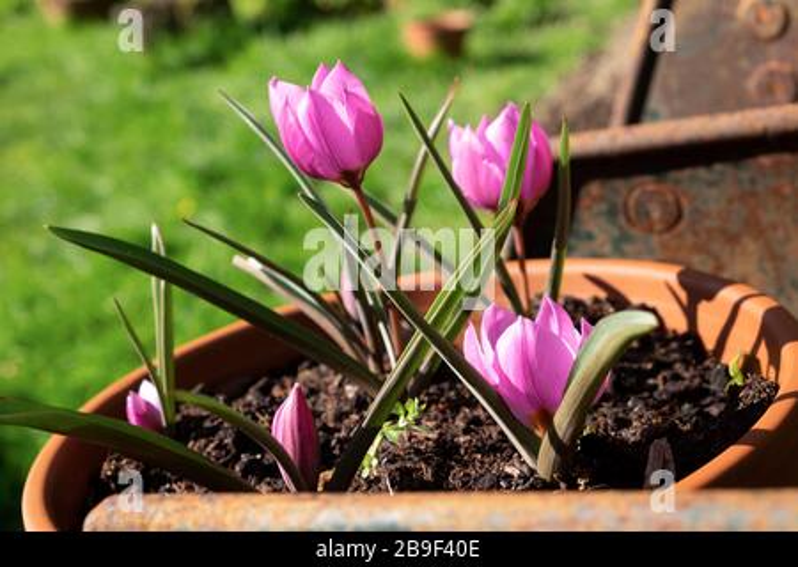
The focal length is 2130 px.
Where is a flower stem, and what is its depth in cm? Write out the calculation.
Location: (382, 261)
Endpoints: (359, 183), (401, 351)
Span in pixels = √((401 − 359)² + (351 − 183)²) = 173 px
Actual span ≈ 7.3 cm
Distance = focal length × actual span / span in pixels = 2130 × 7.3 / 173 = 89.9 cm
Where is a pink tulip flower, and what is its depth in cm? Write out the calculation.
Location: (527, 358)
Endpoints: (495, 305), (555, 410)
Span in pixels = √((555 − 495)² + (410 − 305)²) = 121 px
Actual span ≈ 4.5 cm
Distance = focal length × actual span / span in pixels = 2130 × 4.5 / 121 = 79.2 cm
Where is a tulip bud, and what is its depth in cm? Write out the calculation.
Location: (328, 124)
Endpoints: (277, 78), (364, 172)
Span in pixels = √((364 − 277)² + (172 − 78)²) = 128 px
Actual span ≈ 5.1 cm
Distance = focal length × actual span / span in pixels = 2130 × 5.1 / 128 = 84.9 cm
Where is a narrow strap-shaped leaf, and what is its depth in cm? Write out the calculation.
Location: (442, 342)
Endpoints: (343, 488), (527, 133)
Span in pixels = √((527 − 343)² + (488 − 133)²) = 400 px
Actual span ≈ 15.0 cm
Distance = focal length × actual span / span in pixels = 2130 × 15.0 / 400 = 79.9 cm
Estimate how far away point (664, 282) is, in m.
0.961
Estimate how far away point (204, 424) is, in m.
0.949
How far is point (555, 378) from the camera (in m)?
0.785
